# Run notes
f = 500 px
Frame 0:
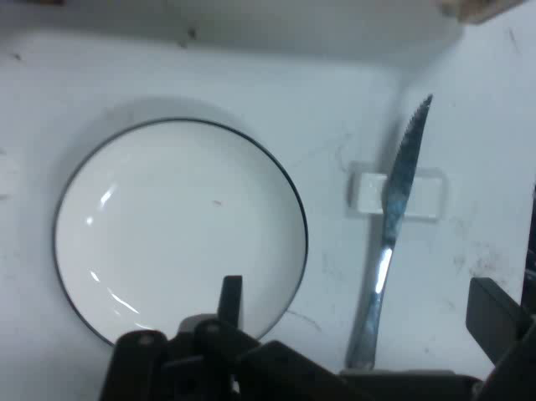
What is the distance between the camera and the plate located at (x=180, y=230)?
About 0.381 m.
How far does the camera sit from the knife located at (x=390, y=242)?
It's roughly 0.386 m from the lens.
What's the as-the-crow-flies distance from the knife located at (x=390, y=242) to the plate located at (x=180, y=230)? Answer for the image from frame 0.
It comes to 0.159 m.
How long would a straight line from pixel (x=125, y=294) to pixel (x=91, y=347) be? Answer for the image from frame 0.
Roughly 0.050 m.
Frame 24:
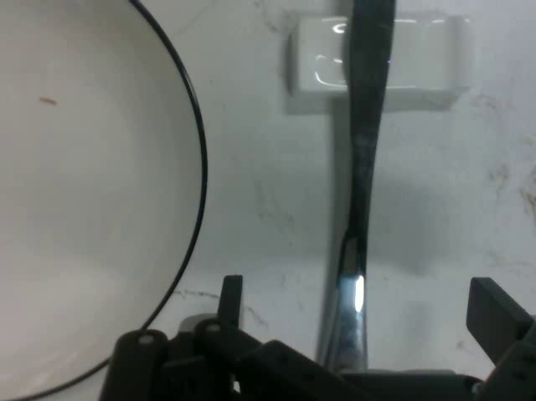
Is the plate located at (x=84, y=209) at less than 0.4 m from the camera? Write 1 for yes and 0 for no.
1
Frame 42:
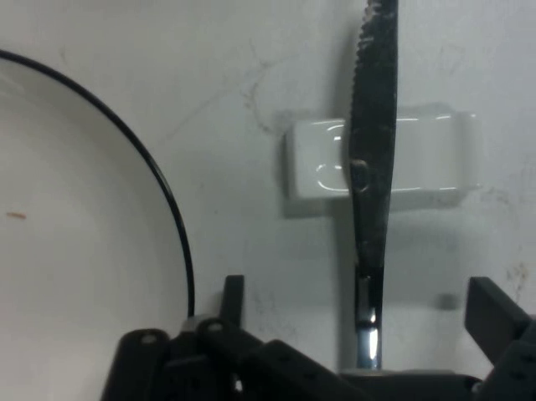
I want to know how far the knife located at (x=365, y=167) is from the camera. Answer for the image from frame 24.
It's roughly 0.212 m from the lens.
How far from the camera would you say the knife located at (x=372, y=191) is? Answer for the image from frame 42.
Looks like 0.188 m.
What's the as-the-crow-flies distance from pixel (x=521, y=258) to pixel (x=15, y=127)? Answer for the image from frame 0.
~0.394 m
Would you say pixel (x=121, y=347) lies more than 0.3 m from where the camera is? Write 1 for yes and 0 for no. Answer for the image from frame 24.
0
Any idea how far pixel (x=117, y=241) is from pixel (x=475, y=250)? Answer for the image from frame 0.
The distance is about 0.273 m.
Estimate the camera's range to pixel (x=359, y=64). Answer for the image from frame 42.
It's about 0.185 m away.
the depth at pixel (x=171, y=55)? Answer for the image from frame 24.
Looks like 0.195 m.
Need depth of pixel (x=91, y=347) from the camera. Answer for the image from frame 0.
0.390 m, roughly.
